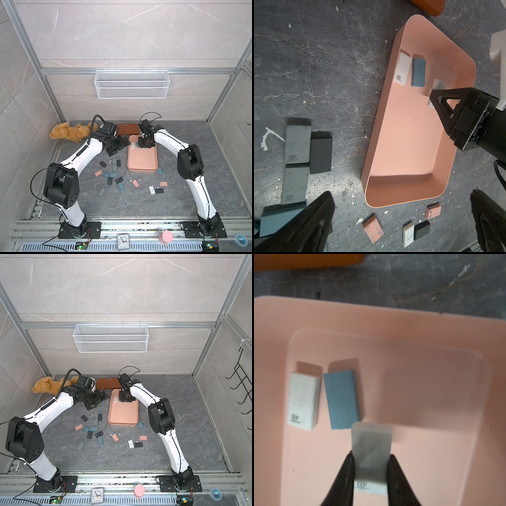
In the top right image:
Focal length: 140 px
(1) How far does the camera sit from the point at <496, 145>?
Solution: About 13.4 cm.
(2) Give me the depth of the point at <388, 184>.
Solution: About 25.6 cm.
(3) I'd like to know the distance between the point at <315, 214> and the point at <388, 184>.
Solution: About 18.5 cm.
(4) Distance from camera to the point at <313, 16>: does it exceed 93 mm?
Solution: Yes.
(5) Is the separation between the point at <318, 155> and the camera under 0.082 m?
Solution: No.
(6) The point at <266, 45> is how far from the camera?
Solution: About 16.5 cm.
